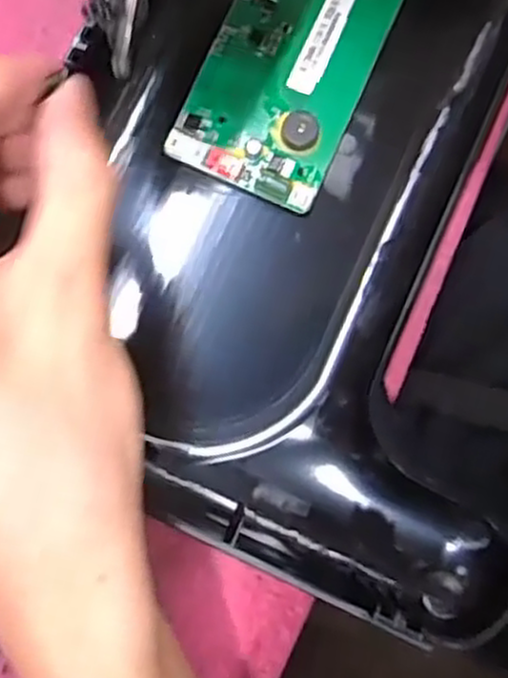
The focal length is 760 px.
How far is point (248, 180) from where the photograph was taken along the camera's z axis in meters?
0.28

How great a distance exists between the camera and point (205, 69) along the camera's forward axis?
0.28 metres

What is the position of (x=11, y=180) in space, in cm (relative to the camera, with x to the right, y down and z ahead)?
(-6.5, -4.2, 19.8)

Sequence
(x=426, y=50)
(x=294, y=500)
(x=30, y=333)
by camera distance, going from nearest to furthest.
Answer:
(x=30, y=333) < (x=294, y=500) < (x=426, y=50)

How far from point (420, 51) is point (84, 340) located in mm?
301

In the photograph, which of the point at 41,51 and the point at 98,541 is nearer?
the point at 98,541

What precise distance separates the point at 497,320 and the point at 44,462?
1.214ft

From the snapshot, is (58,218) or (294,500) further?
(294,500)

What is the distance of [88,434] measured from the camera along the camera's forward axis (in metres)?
0.16

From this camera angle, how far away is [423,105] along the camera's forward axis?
394 mm

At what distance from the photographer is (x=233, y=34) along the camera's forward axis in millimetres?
287

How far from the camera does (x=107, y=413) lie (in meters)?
0.17

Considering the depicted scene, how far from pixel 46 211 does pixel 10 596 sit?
0.275 feet

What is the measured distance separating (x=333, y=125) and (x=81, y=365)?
0.16m

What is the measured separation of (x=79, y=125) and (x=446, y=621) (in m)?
0.20

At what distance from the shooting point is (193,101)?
0.933 ft

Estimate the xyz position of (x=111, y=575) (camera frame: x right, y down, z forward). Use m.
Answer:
(-0.031, 0.051, 0.171)

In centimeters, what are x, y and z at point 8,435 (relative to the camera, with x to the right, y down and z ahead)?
(-4.9, 1.9, 15.4)

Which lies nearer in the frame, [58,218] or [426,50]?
[58,218]

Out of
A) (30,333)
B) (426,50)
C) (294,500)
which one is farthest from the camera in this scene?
(426,50)

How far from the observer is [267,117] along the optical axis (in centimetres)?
28.6

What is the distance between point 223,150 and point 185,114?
0.071ft

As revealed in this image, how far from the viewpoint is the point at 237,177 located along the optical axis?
0.931 ft
